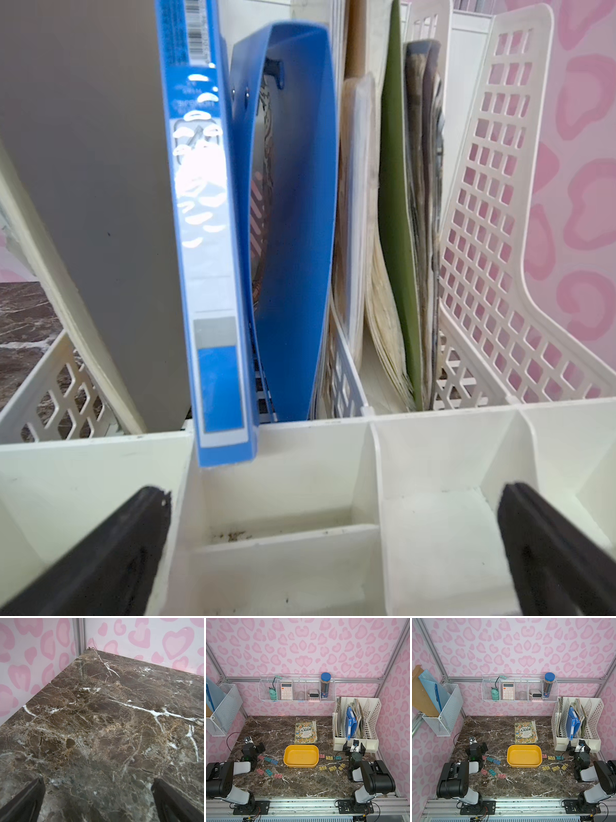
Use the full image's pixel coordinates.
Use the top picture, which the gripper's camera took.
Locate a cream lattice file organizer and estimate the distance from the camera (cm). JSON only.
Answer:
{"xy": [480, 213], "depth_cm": 33.2}

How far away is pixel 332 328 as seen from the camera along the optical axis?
8.70 inches

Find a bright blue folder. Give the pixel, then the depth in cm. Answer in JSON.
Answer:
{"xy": [214, 267], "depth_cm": 11.6}

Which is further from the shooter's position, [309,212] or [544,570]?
[309,212]

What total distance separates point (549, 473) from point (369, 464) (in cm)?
13.2

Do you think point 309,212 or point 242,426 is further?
point 309,212

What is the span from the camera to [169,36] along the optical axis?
11.1 cm

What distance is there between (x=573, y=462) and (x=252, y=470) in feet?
0.634

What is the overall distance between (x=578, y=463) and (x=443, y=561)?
0.351 ft

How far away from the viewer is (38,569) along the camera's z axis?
0.576 ft

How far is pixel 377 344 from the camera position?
237 mm

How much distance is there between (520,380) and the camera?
0.291m

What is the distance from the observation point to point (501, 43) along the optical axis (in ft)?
0.965

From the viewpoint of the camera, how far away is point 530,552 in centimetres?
7.9

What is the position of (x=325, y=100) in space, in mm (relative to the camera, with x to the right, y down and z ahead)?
(7, -76, 137)

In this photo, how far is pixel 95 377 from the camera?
0.199m

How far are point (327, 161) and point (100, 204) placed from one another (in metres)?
0.125

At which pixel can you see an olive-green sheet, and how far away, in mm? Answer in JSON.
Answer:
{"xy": [395, 213], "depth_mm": 186}

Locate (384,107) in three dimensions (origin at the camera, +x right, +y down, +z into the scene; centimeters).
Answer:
(3.6, -8.7, 16.0)

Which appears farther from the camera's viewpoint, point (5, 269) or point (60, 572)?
point (5, 269)
